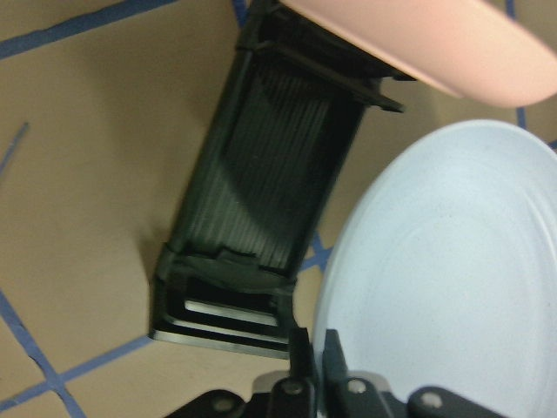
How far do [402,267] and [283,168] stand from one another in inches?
6.38

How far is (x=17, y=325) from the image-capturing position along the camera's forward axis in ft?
0.996

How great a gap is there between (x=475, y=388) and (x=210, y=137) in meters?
0.229

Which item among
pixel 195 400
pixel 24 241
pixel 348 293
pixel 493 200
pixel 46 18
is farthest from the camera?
pixel 24 241

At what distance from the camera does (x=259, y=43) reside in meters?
0.284

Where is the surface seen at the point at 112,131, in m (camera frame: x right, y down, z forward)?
(-0.121, -0.057, 0.290)

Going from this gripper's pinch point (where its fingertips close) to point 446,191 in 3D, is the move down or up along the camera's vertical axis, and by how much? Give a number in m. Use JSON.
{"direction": "up", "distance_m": 0.066}

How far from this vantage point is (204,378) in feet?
1.204

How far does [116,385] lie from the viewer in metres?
0.341

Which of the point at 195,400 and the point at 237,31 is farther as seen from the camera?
the point at 237,31

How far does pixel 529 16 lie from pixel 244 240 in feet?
1.118

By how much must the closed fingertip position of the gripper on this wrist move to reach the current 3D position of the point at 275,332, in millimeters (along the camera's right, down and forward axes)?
(-17, 37, 154)

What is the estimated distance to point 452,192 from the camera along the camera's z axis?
0.182m

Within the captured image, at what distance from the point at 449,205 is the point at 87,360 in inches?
11.83

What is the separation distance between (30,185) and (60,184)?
19 mm

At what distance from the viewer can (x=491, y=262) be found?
7.88 inches

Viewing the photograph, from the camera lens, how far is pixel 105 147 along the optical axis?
29.1 cm

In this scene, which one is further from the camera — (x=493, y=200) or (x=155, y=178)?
(x=155, y=178)

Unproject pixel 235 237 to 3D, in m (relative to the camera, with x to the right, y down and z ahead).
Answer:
(-0.036, 0.021, 0.323)

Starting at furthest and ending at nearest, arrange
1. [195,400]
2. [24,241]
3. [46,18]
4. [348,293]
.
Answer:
[24,241] → [46,18] → [348,293] → [195,400]

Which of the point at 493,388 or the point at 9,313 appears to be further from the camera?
the point at 9,313

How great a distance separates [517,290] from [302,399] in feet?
0.505

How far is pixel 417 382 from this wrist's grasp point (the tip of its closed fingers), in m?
0.061

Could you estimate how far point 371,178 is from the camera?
14.51 inches

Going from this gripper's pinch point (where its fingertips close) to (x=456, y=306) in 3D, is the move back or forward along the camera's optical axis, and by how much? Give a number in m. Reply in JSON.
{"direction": "forward", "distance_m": 0.033}

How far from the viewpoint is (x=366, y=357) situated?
0.568 feet

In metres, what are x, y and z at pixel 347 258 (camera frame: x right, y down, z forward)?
(0.024, 0.017, 0.147)
